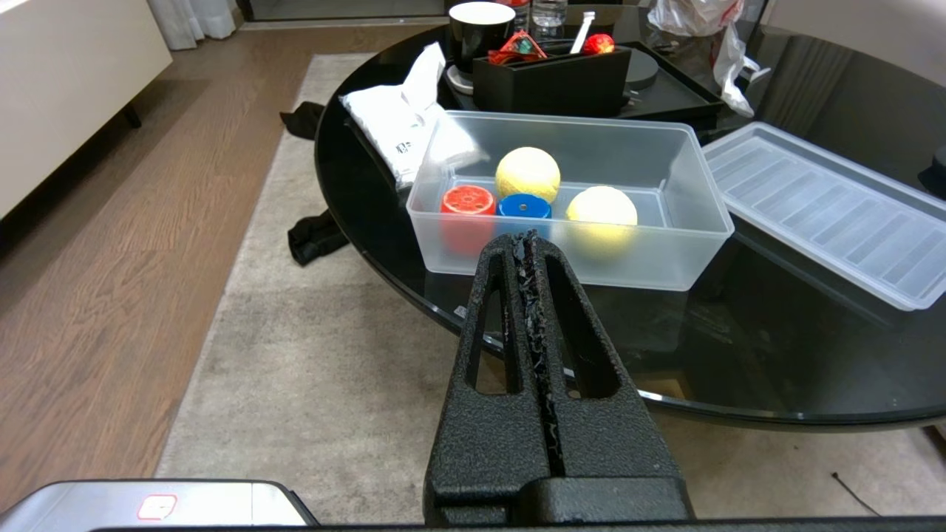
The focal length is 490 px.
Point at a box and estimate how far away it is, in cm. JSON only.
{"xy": [632, 156], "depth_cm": 49.7}
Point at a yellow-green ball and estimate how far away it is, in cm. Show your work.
Position in the image: (527, 171)
Opposite edges: (495, 170), (560, 177)
Apparent span = sqrt((560 - 495)**2 + (177 - 170)**2) = 65 px
Real span ~ 6.2 cm
Distance from the camera = focal length * real span / apparent span = 490 * 6.2 / 65 = 46.7 cm
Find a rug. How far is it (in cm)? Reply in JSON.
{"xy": [313, 401], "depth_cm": 79.7}
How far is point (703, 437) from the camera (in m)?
0.754
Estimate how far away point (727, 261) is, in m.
0.450
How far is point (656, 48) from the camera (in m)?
0.805
